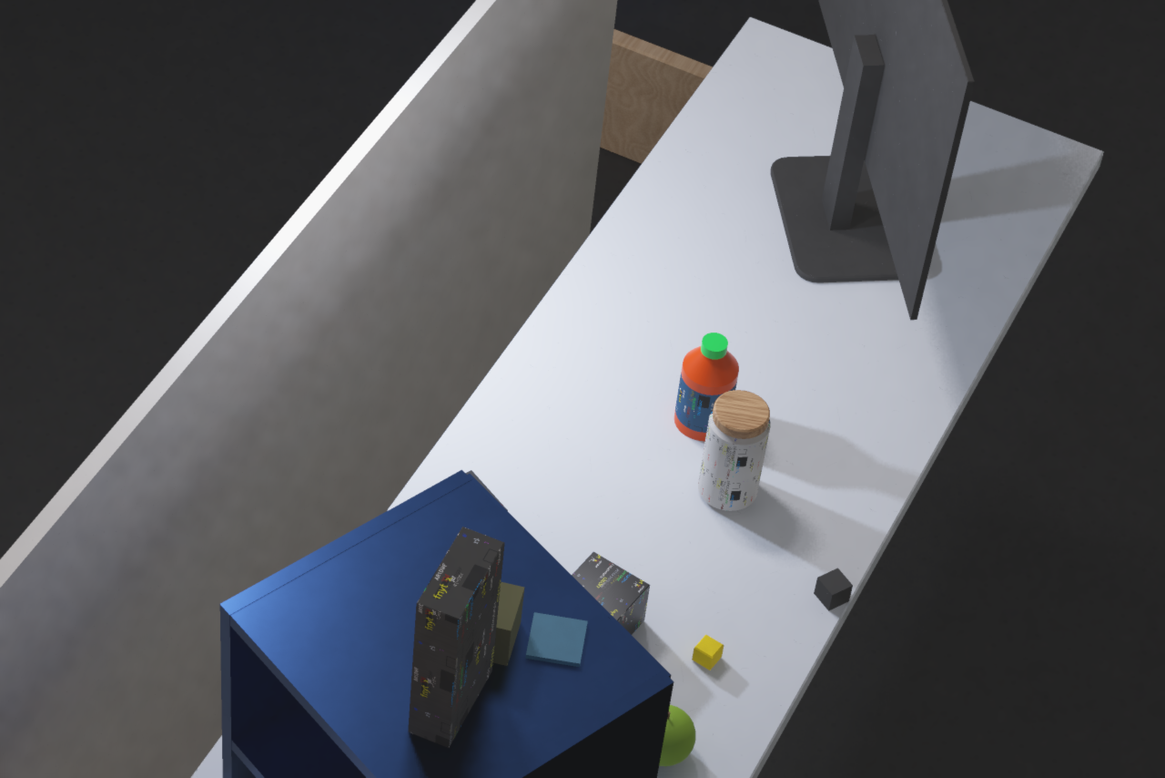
Which object, the spot at pixel (777,189) or the tile at (556,639), has more distance to the camera?
=> The spot at pixel (777,189)
The spot at pixel (1013,618) or the block at (833,589): which one is farther away from the camera?
=> The spot at pixel (1013,618)
Depth of the box at (455,636) from the viewer?
=> Around 2.39 m
Using depth, how far is the block at (833,589) from the jar at (734,450)?
=> Around 0.19 m
Please tell me the depth of the jar at (734,450) as seen from the camera.
=> Around 3.17 m
